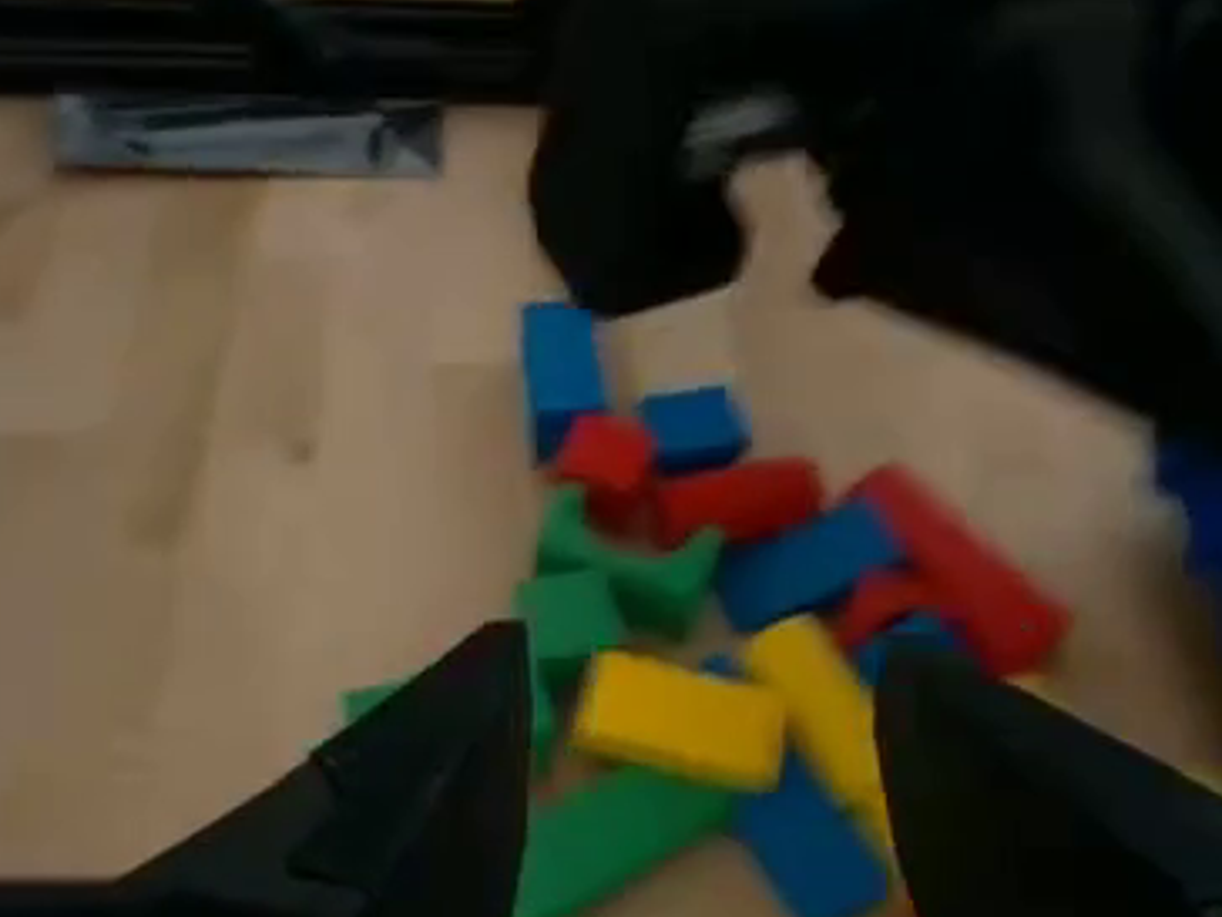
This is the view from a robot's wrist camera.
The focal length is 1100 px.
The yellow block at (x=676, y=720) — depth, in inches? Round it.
I'd say 13 in.

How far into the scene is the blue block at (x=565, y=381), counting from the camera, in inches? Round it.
16 in or so.

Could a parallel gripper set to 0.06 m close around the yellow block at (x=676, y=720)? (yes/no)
yes

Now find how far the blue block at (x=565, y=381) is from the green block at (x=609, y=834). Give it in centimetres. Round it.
Approximately 17 cm.

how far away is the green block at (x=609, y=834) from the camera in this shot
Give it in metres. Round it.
0.33 m from the camera.

